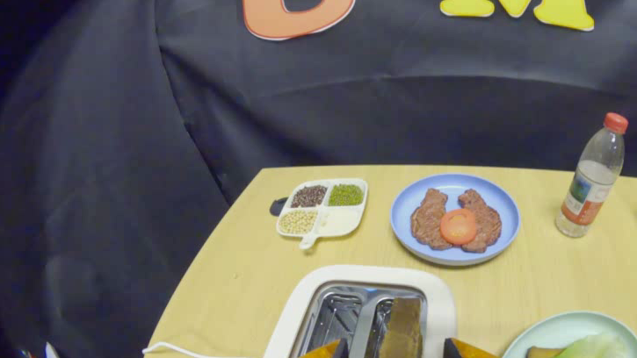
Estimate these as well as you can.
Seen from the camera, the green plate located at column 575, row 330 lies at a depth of 6.8 inches.
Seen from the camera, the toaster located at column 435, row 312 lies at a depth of 5.6 inches.
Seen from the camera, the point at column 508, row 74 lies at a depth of 19.1 inches.
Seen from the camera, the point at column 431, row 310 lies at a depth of 5.7 inches.
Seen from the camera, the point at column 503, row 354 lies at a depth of 7.9 inches.
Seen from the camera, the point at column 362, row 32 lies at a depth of 21.8 inches.
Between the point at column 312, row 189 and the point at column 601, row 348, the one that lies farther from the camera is the point at column 312, row 189.
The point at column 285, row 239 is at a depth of 19.0 inches.
